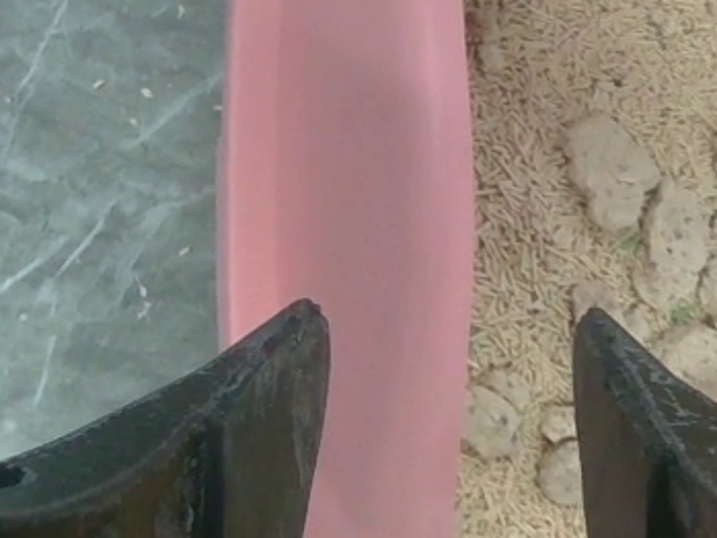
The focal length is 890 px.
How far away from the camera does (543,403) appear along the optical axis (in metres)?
0.29

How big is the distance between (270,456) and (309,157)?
0.11 meters

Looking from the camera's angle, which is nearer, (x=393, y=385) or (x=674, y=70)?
(x=393, y=385)

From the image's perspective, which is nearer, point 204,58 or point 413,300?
point 413,300

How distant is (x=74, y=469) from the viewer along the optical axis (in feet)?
0.28

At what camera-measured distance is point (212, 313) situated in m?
0.28

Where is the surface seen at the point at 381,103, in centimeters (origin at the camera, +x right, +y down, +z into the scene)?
(0.5, -3.5, 19.0)

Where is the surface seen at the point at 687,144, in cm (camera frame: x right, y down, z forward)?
(11.8, -4.5, 30.5)

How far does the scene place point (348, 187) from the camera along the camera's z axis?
0.20 meters

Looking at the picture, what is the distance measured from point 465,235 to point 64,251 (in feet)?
0.47

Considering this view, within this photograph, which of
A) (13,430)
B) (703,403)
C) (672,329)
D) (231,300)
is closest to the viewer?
(703,403)

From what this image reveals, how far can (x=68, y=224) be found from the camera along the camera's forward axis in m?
0.28

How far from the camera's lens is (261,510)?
0.361ft

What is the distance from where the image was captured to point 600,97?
29.6cm

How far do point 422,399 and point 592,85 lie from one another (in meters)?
0.16

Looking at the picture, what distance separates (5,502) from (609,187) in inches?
9.76

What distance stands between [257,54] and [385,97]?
0.172 feet

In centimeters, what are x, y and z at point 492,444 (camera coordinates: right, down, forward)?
(4.3, 5.5, 28.1)

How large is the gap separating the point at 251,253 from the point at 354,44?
58 mm

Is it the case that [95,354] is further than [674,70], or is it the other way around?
[674,70]

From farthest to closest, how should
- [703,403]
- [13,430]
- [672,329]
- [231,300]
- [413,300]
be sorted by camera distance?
[672,329] > [13,430] > [231,300] > [413,300] > [703,403]

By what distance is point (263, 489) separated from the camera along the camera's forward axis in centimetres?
11.0

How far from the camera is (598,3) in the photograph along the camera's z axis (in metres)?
0.30
